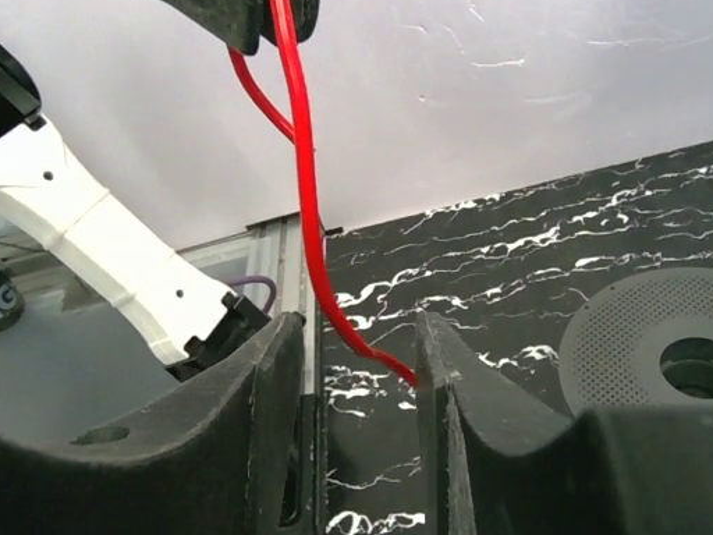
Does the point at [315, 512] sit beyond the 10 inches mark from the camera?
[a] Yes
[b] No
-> [a] Yes
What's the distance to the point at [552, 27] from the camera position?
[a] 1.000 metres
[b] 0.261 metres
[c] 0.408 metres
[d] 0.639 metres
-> [d] 0.639 metres
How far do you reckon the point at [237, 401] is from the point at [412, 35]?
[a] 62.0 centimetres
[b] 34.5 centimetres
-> [a] 62.0 centimetres
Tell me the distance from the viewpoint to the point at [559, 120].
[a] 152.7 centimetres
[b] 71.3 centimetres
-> [b] 71.3 centimetres
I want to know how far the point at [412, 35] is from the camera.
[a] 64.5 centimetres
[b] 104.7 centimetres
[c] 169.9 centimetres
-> [a] 64.5 centimetres
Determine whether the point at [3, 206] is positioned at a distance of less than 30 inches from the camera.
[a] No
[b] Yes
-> [b] Yes
